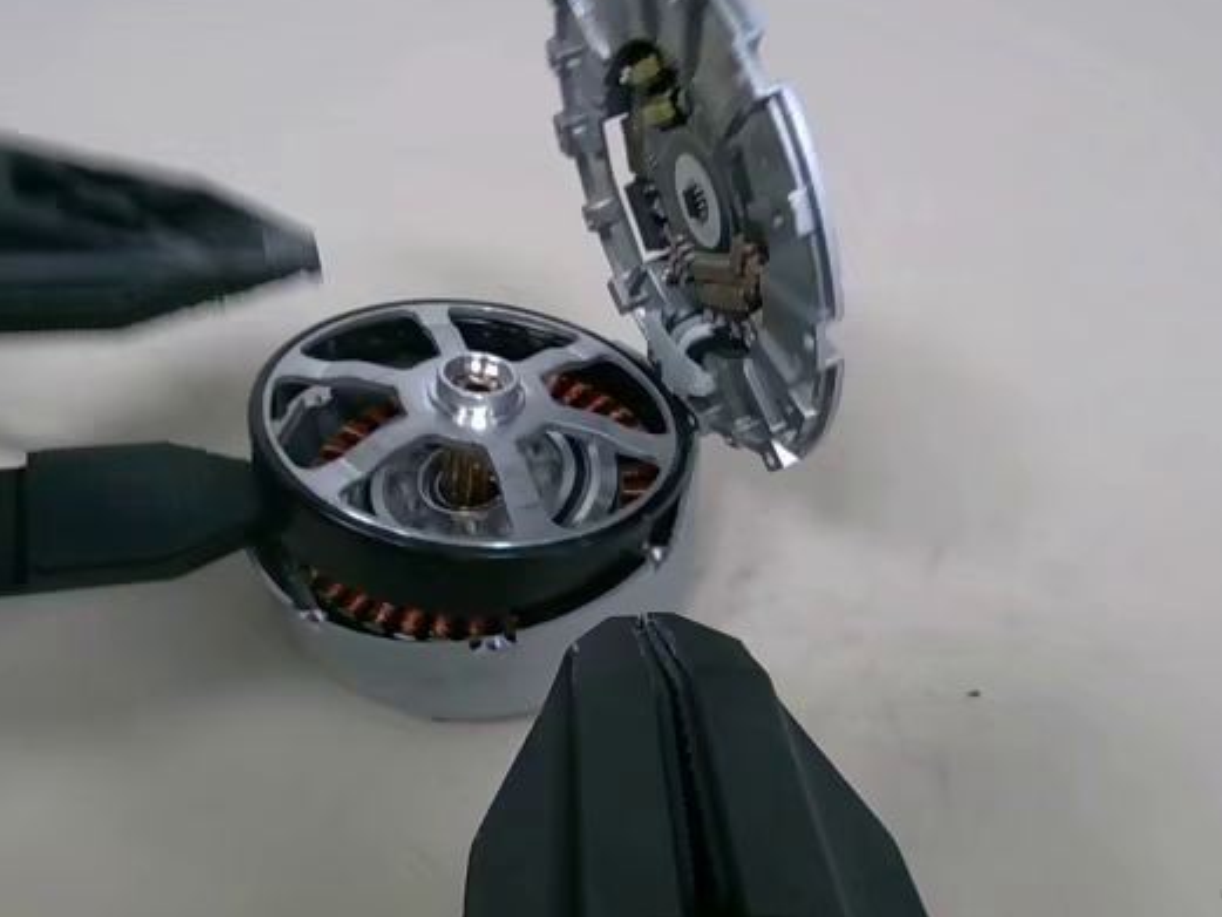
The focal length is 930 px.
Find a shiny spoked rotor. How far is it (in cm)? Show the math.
Position in the image: (484, 428)
Opposite edges: (259, 399), (681, 452)
Size in pixels = sqrt((681 - 259)**2 + (452 - 399)**2) = 425 px
True size ~ 8.4 cm
Distance from the camera = focal length * true size / size in pixels = 930 * 8.4 / 425 = 18.4 cm
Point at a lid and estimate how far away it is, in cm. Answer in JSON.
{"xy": [718, 242], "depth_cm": 15.5}
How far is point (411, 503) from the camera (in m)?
0.183
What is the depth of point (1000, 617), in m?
0.186
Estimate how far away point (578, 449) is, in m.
0.193
